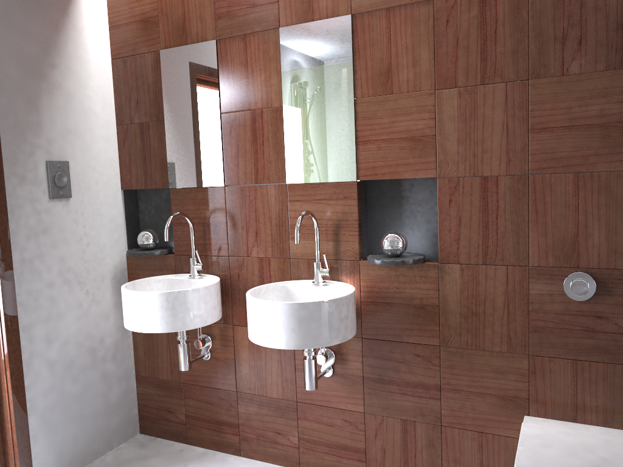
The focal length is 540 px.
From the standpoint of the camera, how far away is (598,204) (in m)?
1.76

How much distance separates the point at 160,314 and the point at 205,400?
67 centimetres

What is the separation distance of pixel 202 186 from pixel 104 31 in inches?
36.0

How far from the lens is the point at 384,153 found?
81.4 inches

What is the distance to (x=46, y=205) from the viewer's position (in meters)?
2.32

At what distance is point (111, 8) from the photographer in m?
2.59

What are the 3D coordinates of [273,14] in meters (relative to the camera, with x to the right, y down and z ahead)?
(-0.16, -0.90, 2.21)

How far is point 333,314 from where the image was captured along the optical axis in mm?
1890

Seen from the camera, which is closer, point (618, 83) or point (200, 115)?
point (618, 83)

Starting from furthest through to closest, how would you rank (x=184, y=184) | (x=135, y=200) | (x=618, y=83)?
(x=135, y=200) > (x=184, y=184) > (x=618, y=83)

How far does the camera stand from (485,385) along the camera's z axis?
6.53 ft

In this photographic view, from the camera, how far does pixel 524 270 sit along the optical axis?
189 cm

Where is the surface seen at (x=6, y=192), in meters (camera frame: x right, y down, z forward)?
(-1.22, -0.16, 2.15)

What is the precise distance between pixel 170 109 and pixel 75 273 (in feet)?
2.84

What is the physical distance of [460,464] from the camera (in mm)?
2067

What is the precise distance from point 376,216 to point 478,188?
1.50ft

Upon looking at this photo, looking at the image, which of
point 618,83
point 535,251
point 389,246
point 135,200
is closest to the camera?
point 618,83

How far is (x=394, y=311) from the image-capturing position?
2117mm

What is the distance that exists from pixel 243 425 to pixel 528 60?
6.35ft

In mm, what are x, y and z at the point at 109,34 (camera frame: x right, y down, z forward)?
(-977, -965, 2614)

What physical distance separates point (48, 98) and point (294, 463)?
6.30ft

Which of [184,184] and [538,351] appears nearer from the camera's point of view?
[538,351]

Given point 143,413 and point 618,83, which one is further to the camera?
point 143,413
